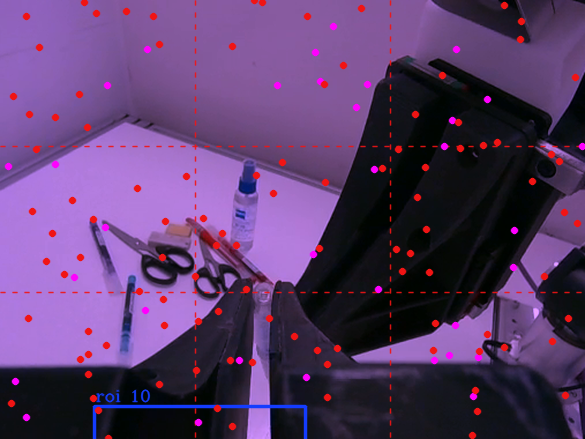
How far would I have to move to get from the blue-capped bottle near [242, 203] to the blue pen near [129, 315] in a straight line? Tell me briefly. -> Roughly 191 millimetres in a straight line.
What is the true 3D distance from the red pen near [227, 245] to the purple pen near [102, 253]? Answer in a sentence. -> It's about 161 millimetres.
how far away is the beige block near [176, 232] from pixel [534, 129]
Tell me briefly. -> Estimated: 519 millimetres.
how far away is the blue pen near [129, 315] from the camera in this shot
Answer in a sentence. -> It's 485 millimetres away.
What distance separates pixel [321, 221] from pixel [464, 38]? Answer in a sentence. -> My estimate is 547 millimetres.
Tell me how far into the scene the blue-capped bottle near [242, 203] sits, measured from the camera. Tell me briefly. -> 569 millimetres or so.
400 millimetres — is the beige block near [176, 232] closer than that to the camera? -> Nope
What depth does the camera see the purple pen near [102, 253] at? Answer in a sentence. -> The depth is 559 millimetres.
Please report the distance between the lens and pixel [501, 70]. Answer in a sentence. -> The depth is 149 millimetres.
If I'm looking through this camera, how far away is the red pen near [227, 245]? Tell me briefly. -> 609 millimetres.
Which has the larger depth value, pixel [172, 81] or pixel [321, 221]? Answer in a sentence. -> It's pixel [172, 81].
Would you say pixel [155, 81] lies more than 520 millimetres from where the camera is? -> Yep
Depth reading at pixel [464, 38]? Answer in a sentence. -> That's 155 millimetres.
